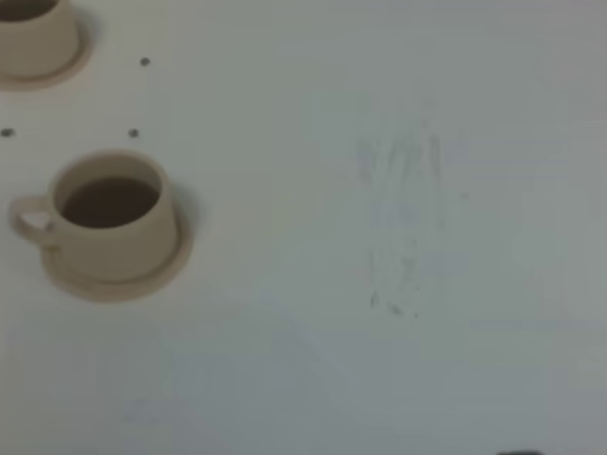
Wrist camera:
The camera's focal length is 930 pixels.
What's the depth of the surface at (209, 113) in this frame? Give it in mm.

496

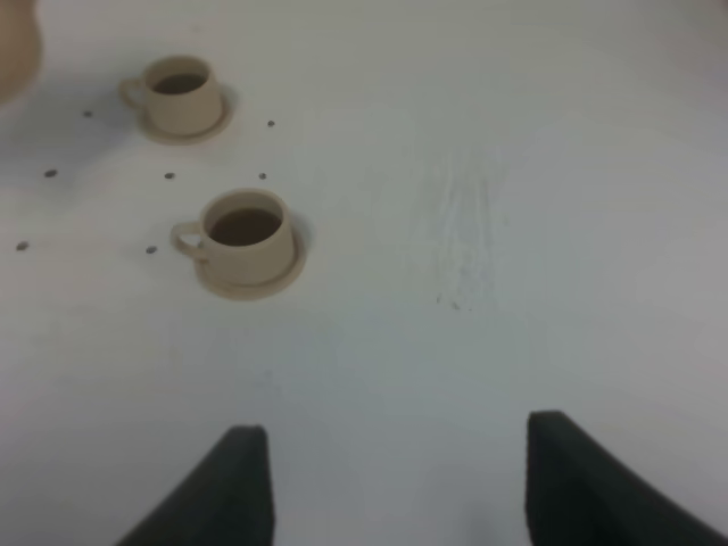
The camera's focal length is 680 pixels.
What's the depth of the surface at (64, 115) in this frame? Give it in mm.

536

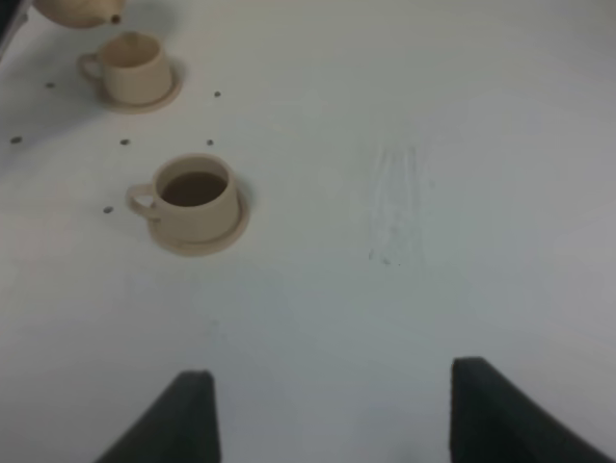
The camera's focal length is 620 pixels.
What's the depth of the surface at (58, 298) in this frame? Give it in mm.

396

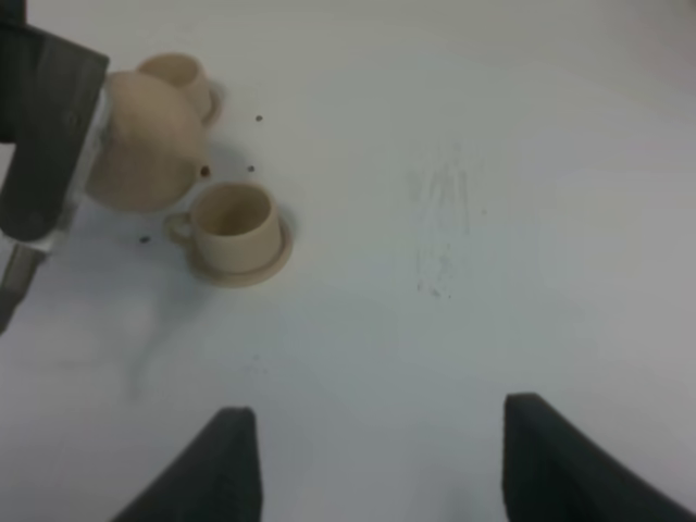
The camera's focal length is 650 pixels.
What's the depth of the surface at (256, 198) in this frame? Give it in mm.

413

